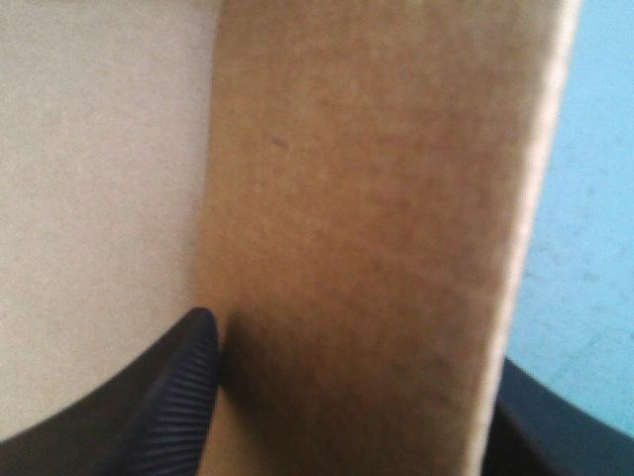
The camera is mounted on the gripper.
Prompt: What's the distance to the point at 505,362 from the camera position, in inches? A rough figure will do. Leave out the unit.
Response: 4

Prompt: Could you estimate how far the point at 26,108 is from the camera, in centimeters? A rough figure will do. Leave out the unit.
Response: 15

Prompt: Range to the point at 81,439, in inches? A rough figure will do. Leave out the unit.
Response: 3

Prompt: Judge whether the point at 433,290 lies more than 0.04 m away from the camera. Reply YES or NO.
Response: YES

